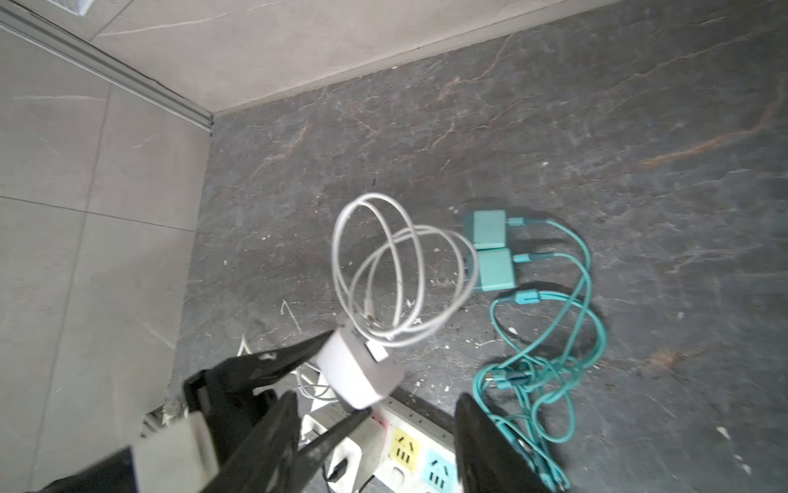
<question>To bring the camera into contact with one of the white plug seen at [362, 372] or the long white power strip, which needs more travel?</question>
<answer>The long white power strip.</answer>
<question>Making a collage where they overlap and the real depth order is kept, which of the white plug or the long white power strip goes in front?</question>
<answer>The white plug.</answer>
